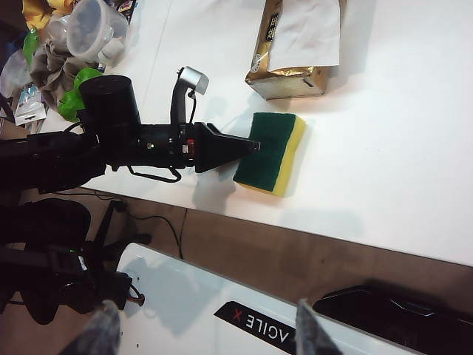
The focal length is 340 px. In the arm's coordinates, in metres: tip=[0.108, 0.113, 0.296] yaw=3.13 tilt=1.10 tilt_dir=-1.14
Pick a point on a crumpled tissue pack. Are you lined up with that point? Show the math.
Crumpled tissue pack: at (292, 52)
Where the gripper would land if lowered vertically: (440, 316)
Error right in the picture ≈ -0.093 m
Error up in the picture ≈ 0.295 m
Picture right, in the arm's axes = (cos(yaw), sin(yaw)) = (cos(3.13), sin(3.13)) = (-1.000, 0.012)
Picture up, in the arm's axes = (-sin(yaw), cos(yaw)) = (-0.012, -1.000)
Move = error right × picture right + error up × picture up = -0.093 × (-1.000, 0.012) + 0.295 × (-0.012, -1.000) = (0.089, -0.296) m
Goal = tip + move = (0.108, 0.113) + (0.089, -0.296) = (0.197, -0.183) m
Distance to move = √(0.089² + (-0.296)²) = 0.309 m
Lined up (within 0.02 m)? 0.309 ≥ 0.02, so no
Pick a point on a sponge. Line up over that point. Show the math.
Sponge: at (273, 151)
Where the gripper would land if lowered vertically: (440, 316)
Error right in the picture ≈ -0.148 m
Error up in the picture ≈ 0.190 m
Picture right, in the arm's axes = (cos(yaw), sin(yaw)) = (cos(3.13), sin(3.13)) = (-1.000, 0.012)
Picture up, in the arm's axes = (-sin(yaw), cos(yaw)) = (-0.012, -1.000)
Move = error right × picture right + error up × picture up = -0.148 × (-1.000, 0.012) + 0.190 × (-0.012, -1.000) = (0.146, -0.192) m
Goal = tip + move = (0.108, 0.113) + (0.146, -0.192) = (0.254, -0.079) m
Distance to move = √(0.146² + (-0.192)²) = 0.241 m
Lined up before the move (within 0.02 m)? 0.241 ≥ 0.02, so no
